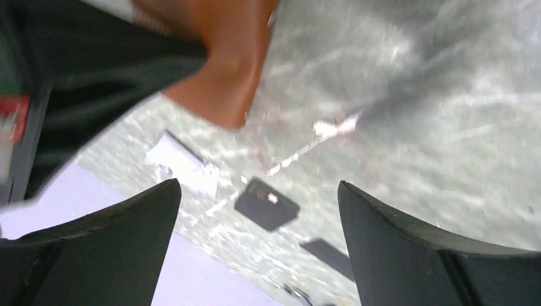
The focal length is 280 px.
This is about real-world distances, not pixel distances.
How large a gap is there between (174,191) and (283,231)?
20.9cm

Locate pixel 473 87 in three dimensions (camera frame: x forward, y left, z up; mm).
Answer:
(113, -85, 28)

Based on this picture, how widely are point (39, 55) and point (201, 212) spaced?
0.37 meters

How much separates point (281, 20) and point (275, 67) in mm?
27

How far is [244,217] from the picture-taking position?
1.154 feet

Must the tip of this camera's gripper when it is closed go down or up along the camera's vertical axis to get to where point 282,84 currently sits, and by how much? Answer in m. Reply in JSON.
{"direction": "up", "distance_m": 0.058}

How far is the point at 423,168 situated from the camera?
0.16 m

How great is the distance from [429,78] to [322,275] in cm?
32.9

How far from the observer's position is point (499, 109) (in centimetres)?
11.5

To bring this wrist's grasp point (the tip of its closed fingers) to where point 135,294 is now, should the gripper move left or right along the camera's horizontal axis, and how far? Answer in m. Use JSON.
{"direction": "left", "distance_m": 0.044}

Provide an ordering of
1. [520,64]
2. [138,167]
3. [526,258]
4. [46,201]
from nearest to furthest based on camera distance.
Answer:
[526,258] < [520,64] < [138,167] < [46,201]

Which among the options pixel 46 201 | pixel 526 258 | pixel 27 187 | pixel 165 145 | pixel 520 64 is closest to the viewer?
pixel 526 258

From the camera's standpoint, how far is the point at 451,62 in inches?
4.34

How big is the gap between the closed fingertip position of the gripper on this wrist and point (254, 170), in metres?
0.10

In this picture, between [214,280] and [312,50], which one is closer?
[312,50]

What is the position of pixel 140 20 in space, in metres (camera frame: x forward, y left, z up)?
(0.143, 0.067, 0.070)

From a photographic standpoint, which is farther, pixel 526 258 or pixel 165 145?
pixel 165 145

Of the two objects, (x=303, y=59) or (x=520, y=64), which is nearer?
(x=520, y=64)

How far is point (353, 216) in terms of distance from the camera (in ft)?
0.41

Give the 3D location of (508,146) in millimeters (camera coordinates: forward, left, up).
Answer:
(124, -109, 4)

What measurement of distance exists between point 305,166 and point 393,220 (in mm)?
121

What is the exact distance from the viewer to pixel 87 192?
1.955 ft

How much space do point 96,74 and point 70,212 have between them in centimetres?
60.2

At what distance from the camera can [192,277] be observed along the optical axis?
2.067 ft

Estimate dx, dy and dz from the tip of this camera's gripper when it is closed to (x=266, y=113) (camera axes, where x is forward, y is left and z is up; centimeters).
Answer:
(3.7, -0.4, 4.5)

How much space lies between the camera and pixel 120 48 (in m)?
0.11

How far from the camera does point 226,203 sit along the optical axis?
348 millimetres
